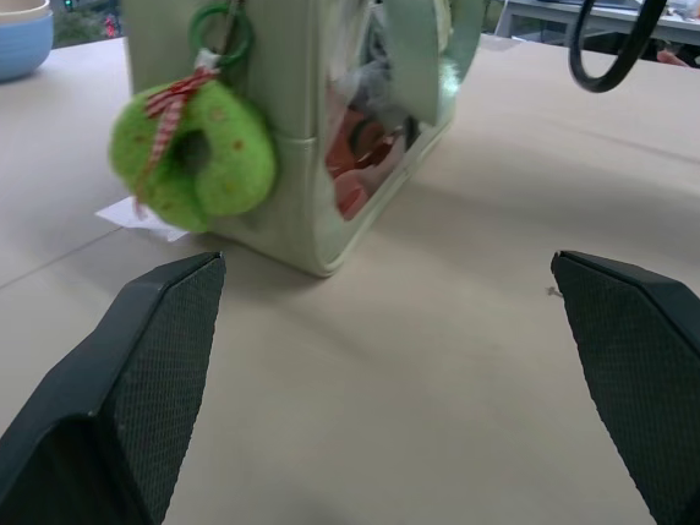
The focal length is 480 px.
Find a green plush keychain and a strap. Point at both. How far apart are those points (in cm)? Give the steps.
Green plush keychain: at (228, 176), depth ≈ 18.5 cm
Strap: at (437, 85), depth ≈ 20.6 cm
Offset in the image plane ≈ 9.4 cm
Depth offset = 20.6 - 18.5 = 2.1 cm
Total distance = sqrt(offset in the image plane^2 + depth offset^2) = sqrt(9.4^2 + 2.1^2) = 9.6 cm
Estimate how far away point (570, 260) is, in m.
0.10
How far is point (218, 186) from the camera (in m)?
0.19
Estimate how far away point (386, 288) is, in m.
0.22
